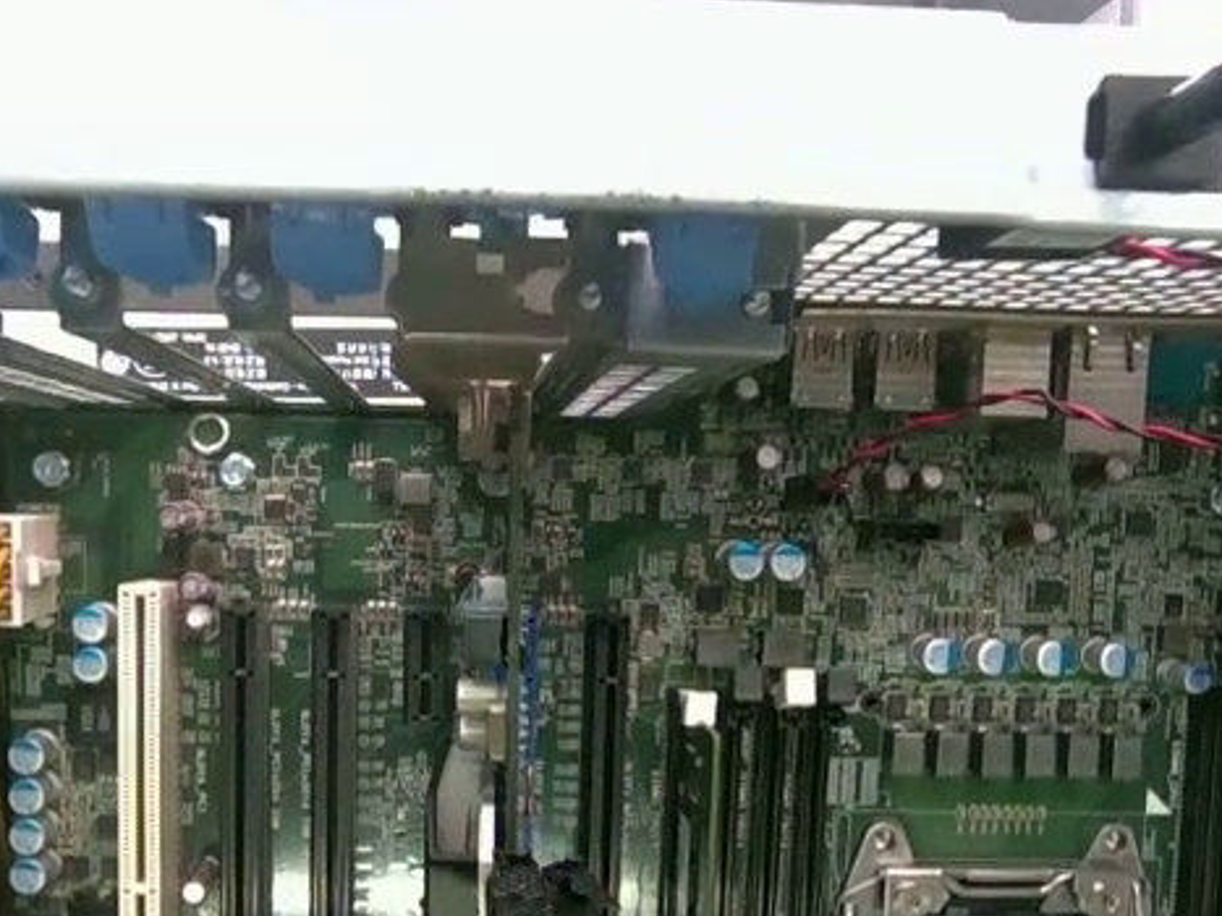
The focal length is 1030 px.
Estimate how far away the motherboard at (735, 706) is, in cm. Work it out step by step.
Physical size ~ 27.7 cm
Opposite edges: (12, 680), (1208, 723)
Apparent size = sqrt((1208 - 12)**2 + (723 - 680)**2) = 1197 px
Depth = focal length * physical size / apparent size = 1030 * 27.7 / 1197 = 23.8 cm
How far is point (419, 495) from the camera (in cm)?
23.1
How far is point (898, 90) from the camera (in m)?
0.083
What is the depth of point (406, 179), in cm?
8.2
